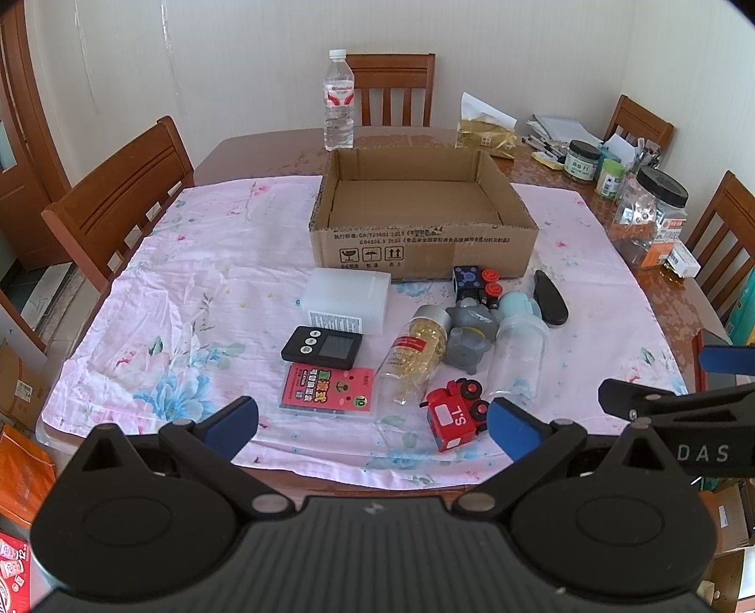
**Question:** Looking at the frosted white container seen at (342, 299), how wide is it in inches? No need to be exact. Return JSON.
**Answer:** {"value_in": 3}

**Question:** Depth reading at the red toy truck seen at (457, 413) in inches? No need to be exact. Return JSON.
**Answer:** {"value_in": 11}

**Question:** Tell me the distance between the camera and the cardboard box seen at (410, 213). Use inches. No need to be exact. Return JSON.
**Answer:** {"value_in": 19}

